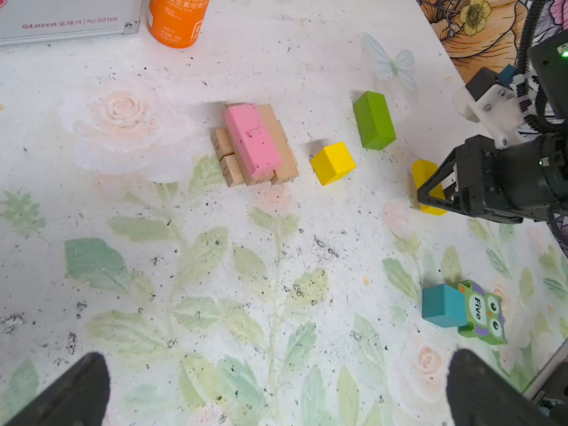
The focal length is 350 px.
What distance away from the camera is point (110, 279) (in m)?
0.260

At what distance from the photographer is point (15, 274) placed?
9.27 inches

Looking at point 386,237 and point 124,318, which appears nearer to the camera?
point 124,318

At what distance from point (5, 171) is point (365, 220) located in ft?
1.067

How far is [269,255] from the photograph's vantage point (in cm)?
32.3

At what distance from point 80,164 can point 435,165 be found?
40.6cm

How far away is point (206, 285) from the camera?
29.0 cm

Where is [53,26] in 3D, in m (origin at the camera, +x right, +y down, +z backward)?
(-0.195, -0.147, -0.279)

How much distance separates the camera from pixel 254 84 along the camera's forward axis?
0.383m

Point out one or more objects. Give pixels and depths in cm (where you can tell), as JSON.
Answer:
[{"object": "yellow cube", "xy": [332, 163], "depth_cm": 35.6}, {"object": "low tower", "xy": [254, 145], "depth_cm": 30.2}, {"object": "yellow bar", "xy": [422, 172]}]

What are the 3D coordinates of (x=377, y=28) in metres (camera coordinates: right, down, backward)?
(0.151, -0.279, -0.538)

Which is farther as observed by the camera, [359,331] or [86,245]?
[359,331]

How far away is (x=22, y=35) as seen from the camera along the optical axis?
0.889 feet

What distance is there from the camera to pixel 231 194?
1.069 ft

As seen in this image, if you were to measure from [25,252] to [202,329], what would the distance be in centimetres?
13.3

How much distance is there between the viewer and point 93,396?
9.2 centimetres

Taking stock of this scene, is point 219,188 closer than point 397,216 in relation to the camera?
Yes

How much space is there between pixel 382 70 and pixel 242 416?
0.446 meters
